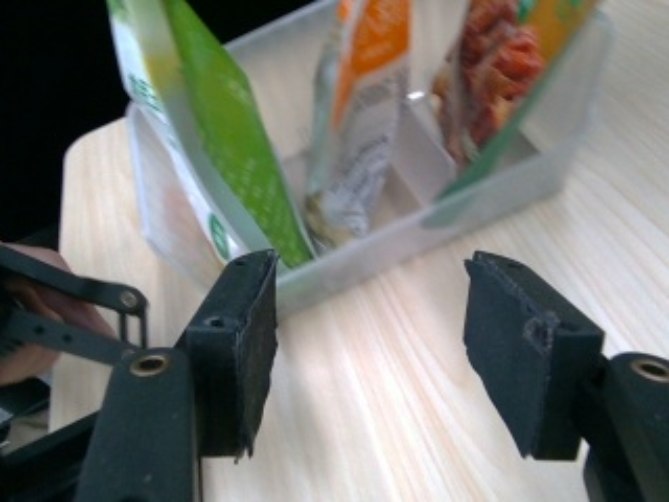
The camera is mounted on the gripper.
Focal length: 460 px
Guess how far the spot at pixel (x=1, y=266) is from the lens. Tell me briefly.
About 168 mm from the camera.
Depth estimate for the spot at pixel (x=421, y=249), please. Tell me briefly.
Estimated at 269 mm.
At what distance from the camera does the spot at pixel (x=498, y=208) appear? Answer in a sentence.
It's 261 mm away.
distance from camera to the spot at pixel (x=540, y=436)? Answer in a sentence.
It's roughly 77 mm from the lens.
From this vantage point, how far off is the spot at pixel (x=178, y=295)? Answer in a sentence.
The camera is 301 mm from the spot at pixel (x=178, y=295).
Is the spot at pixel (x=304, y=436) less than 94 mm from the camera? Write 1 for yes and 0 for no.
0
What depth does the camera see the spot at pixel (x=368, y=346) at? Answer in a sentence.
It's roughly 252 mm from the lens.
What distance is there between the spot at pixel (x=178, y=295) and the spot at pixel (x=368, y=346)? Tell me briefly.
Roughly 134 mm.
